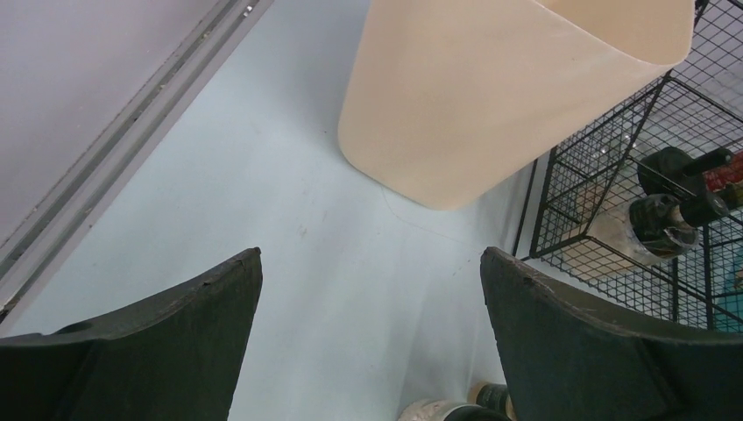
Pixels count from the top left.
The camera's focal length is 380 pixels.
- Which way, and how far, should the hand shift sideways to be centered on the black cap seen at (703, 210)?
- right by 11.0 inches
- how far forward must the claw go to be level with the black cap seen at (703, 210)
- roughly 4.8 inches
